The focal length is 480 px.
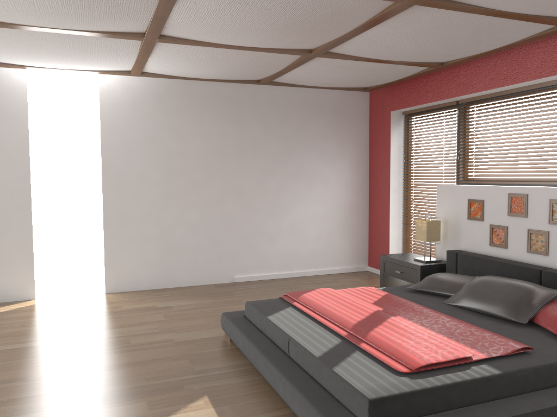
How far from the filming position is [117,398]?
2.83 metres

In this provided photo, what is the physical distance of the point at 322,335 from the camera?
3004 millimetres

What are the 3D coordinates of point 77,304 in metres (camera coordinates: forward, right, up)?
(4.92, -2.05, -0.99)

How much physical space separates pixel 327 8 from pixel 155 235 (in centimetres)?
344

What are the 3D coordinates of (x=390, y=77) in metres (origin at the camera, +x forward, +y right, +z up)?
(5.14, 1.20, 1.40)

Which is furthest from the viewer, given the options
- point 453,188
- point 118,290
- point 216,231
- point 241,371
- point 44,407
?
point 216,231

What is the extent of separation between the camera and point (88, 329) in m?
4.13

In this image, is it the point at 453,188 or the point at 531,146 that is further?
the point at 453,188

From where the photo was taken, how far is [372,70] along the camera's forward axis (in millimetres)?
4787

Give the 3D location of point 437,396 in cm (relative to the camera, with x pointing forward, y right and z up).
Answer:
(226, 75, -88)

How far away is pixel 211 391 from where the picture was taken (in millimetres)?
2925

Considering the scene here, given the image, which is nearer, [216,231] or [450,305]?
[450,305]

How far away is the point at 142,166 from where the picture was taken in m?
5.46

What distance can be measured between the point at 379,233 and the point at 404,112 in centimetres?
158

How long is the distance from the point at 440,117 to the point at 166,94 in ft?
10.2

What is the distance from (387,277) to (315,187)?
5.13 feet

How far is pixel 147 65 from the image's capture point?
4.64 meters

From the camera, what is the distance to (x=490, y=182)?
15.6ft

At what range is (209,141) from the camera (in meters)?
5.72

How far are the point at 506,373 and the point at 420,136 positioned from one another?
3.88m

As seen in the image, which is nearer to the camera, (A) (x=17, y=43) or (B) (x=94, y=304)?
(A) (x=17, y=43)

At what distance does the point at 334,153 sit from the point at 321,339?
3.74 m

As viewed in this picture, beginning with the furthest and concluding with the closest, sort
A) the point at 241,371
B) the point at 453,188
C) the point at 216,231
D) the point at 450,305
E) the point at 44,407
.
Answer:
the point at 216,231 → the point at 453,188 → the point at 450,305 → the point at 241,371 → the point at 44,407
